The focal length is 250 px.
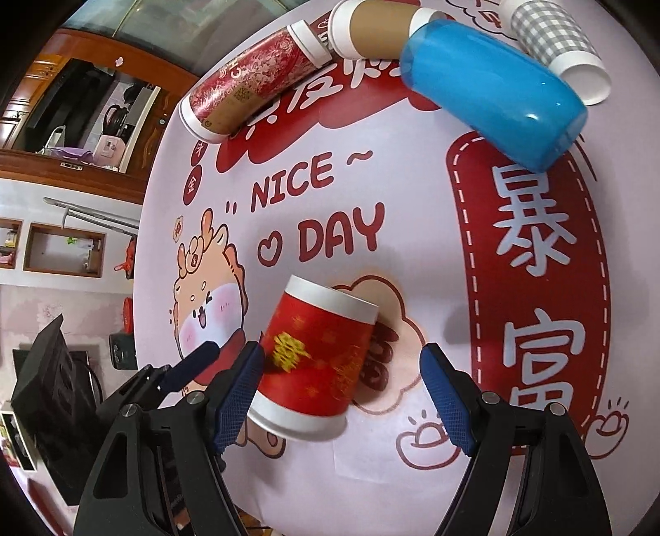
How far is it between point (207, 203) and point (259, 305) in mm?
165

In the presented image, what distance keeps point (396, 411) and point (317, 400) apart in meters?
0.059

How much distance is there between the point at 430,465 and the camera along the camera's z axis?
130mm

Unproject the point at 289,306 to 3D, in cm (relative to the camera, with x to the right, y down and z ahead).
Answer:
(-2.6, 1.2, 12.7)

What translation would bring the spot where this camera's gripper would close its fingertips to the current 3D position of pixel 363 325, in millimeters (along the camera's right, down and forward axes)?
(11, -14, 3)

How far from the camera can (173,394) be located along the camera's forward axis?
30.8 cm

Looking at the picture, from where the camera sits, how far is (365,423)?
0.156 m

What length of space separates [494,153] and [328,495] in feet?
0.963

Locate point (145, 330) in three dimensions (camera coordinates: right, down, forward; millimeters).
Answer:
(-381, 94, 379)

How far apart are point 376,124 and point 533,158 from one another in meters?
0.120

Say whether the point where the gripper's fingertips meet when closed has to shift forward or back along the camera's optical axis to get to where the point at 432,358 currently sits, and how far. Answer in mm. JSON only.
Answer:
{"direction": "back", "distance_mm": 29}

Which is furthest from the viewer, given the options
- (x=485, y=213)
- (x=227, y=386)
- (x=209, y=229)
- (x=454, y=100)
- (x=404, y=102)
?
(x=209, y=229)

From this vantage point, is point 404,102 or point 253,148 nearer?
point 404,102

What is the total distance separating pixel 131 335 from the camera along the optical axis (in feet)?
3.494

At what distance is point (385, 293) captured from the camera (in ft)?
0.514

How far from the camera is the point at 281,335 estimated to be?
0.410 ft

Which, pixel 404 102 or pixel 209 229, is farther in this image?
pixel 209 229

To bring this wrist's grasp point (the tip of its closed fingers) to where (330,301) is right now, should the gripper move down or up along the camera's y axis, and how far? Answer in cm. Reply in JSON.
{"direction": "up", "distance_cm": 2.7}

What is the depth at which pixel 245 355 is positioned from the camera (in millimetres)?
100

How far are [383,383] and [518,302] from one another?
0.097 metres

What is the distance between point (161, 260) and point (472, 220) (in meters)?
0.434

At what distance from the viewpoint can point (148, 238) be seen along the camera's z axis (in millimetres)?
398

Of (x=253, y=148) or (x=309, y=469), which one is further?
(x=253, y=148)

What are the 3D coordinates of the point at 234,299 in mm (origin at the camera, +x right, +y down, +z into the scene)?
(-104, 16, 230)

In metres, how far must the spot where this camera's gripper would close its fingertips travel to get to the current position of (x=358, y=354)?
0.009

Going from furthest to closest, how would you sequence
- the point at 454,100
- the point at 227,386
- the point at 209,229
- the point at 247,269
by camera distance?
the point at 209,229 > the point at 247,269 > the point at 454,100 > the point at 227,386

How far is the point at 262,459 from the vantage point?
0.670 feet
